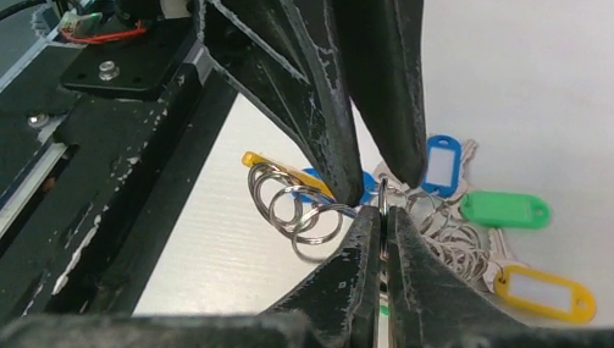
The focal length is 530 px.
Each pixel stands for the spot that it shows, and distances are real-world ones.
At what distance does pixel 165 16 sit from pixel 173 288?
21.9 cm

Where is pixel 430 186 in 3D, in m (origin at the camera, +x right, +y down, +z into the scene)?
(0.070, 0.007, 0.290)

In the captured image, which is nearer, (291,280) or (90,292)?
(291,280)

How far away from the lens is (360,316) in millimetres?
76

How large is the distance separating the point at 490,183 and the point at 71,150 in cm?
25.5

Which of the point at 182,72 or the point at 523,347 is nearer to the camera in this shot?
the point at 523,347

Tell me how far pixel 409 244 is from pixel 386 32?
73mm

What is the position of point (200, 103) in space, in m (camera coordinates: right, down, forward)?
(-0.074, -0.051, 0.389)

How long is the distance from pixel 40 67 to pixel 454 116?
0.294m

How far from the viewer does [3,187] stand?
0.329 metres

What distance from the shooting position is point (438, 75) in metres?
0.359

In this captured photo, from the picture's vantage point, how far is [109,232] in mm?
311

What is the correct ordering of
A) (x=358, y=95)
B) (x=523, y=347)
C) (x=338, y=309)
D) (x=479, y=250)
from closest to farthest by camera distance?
(x=523, y=347) < (x=338, y=309) < (x=358, y=95) < (x=479, y=250)

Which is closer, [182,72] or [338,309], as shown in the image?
[338,309]

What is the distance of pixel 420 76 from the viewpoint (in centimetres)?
15.8

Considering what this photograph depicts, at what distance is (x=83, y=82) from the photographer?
0.379 meters

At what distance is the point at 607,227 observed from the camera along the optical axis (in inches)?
10.34

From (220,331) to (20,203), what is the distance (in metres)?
0.325

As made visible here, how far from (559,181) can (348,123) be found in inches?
7.54

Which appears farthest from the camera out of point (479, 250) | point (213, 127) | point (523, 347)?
point (213, 127)

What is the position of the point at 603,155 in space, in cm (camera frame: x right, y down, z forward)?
(17.9, -1.1, 29.4)

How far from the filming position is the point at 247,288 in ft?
0.887

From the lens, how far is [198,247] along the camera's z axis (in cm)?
29.1
